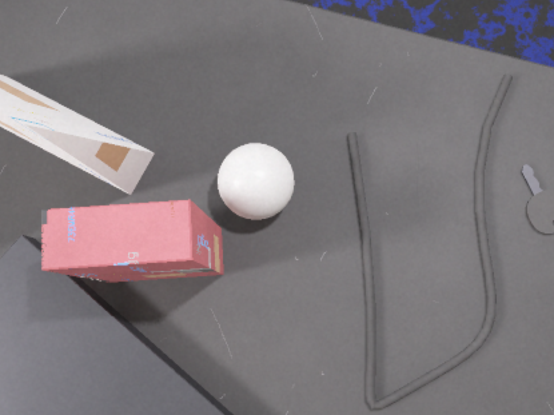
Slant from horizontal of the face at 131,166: 90°
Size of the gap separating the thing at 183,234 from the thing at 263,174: 1.1 centimeters
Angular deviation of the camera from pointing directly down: 11°
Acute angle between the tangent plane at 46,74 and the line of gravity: 90°
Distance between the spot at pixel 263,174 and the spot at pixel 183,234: 6.9 centimeters
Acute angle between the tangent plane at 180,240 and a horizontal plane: 0°
